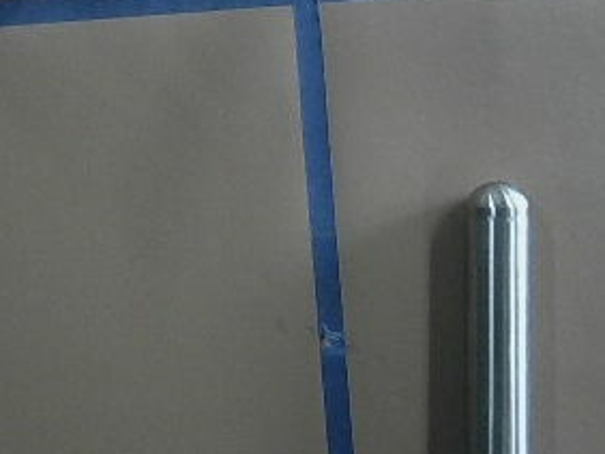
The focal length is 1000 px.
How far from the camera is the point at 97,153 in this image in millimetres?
371

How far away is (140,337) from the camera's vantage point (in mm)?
382

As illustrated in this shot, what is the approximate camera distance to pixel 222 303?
15.01 inches

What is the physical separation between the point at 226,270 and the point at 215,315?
0.058 feet

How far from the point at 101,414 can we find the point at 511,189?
176 mm

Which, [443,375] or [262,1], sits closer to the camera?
[262,1]

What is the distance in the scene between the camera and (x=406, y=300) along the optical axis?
385 millimetres

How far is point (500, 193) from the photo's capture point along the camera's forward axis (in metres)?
0.37

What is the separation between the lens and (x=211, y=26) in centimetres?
36.6

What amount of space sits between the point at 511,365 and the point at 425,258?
0.05 metres

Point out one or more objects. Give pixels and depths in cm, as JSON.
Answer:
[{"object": "steel muddler", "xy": [498, 418], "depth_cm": 37.7}]

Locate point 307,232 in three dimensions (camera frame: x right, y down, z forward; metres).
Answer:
(0.002, 0.002, 0.379)

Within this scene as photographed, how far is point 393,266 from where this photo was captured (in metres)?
0.38

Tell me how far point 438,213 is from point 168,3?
129 mm

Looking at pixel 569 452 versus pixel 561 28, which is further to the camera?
pixel 569 452

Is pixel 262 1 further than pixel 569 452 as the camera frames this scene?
No

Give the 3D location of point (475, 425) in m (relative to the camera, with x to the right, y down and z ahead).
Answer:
(0.065, 0.074, 0.382)

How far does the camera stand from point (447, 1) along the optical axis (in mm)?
369
